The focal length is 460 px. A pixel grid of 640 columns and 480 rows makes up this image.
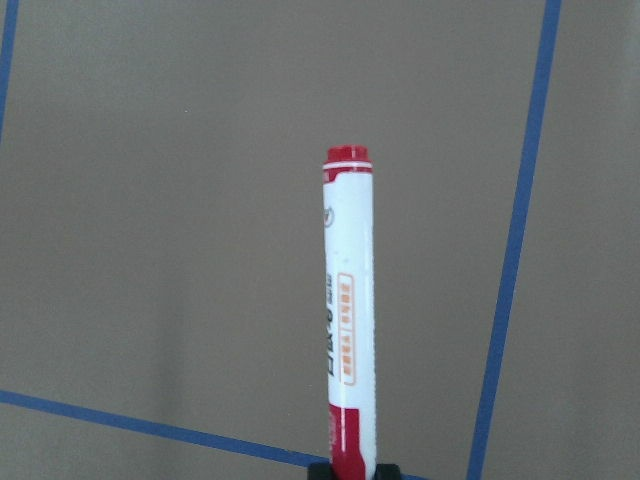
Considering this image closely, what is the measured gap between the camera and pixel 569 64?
0.313 metres

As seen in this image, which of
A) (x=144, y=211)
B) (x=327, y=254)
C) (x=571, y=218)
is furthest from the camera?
(x=144, y=211)

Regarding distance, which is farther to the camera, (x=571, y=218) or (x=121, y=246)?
(x=121, y=246)

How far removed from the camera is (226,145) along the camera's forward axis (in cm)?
33.9

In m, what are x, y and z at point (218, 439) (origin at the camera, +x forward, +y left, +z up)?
(0.350, 0.077, -0.149)

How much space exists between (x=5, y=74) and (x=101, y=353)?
0.746 feet

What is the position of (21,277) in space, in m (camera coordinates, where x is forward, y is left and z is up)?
(0.361, 0.233, -0.028)

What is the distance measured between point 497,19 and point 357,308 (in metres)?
0.277

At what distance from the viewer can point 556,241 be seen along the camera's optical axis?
0.319 meters

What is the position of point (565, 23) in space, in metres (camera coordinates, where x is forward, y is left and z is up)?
(0.312, -0.166, 0.148)

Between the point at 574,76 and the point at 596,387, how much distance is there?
0.214 metres

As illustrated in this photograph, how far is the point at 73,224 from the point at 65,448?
0.580 ft

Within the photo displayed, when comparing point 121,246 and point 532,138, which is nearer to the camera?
point 532,138

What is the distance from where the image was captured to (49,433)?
14.37 inches

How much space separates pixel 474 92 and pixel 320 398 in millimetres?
243

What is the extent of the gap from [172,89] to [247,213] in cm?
10.7

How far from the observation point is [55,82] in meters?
0.351

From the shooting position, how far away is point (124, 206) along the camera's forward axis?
0.350 metres

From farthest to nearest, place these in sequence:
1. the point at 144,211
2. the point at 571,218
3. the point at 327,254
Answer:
1. the point at 144,211
2. the point at 571,218
3. the point at 327,254

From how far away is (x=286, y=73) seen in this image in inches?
13.10

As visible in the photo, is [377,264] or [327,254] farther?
[377,264]

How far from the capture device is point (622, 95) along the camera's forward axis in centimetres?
31.0

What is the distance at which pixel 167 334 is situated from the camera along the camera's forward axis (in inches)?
13.81
